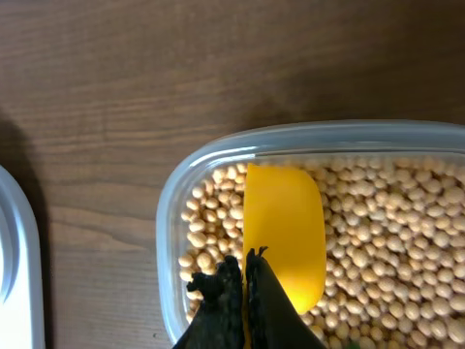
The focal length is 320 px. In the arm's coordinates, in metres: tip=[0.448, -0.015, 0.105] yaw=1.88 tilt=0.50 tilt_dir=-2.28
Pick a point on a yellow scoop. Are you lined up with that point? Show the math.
Yellow scoop: at (295, 250)
Spot straight below the gripper: (282, 225)
Error right in the image ≈ 0.017 m
Error up in the image ≈ 0.006 m (measured parallel to the ground, though from here the point appears below the landing spot)
Image right, in the arm's axes = (cos(yaw), sin(yaw)) = (cos(1.88), sin(1.88)) = (-0.304, 0.953)
Image up, in the arm's axes = (-sin(yaw), cos(yaw)) = (-0.953, -0.304)
Move = error right × image right + error up × image up = 0.017 × (-0.304, 0.953) + 0.006 × (-0.953, -0.304) = (-0.011, 0.014) m
Goal = tip + move = (0.448, -0.015) + (-0.011, 0.014) = (0.437, -0.001) m
Length of the move = √((-0.011)² + 0.014²) = 0.018 m
Lined up (within 0.02 m)? 0.018 < 0.02, so yes
